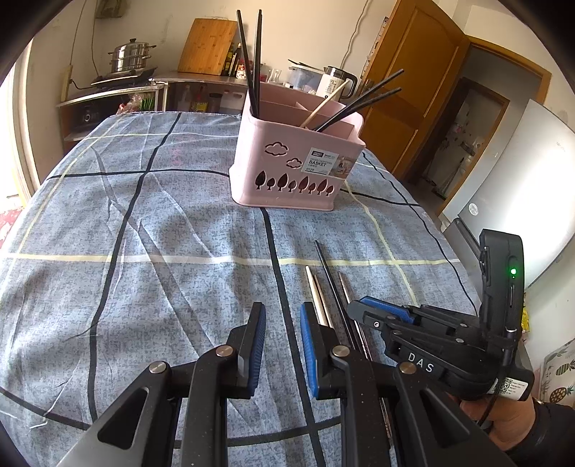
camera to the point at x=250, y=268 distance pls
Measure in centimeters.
20.7 centimeters
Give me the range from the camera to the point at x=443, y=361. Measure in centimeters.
9.5 centimeters
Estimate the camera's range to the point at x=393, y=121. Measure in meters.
1.292 meters
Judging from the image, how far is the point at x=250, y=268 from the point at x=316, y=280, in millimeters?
66 millimeters
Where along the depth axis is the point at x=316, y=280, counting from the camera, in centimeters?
22.0 centimeters
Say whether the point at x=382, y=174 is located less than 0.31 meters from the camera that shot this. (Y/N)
N
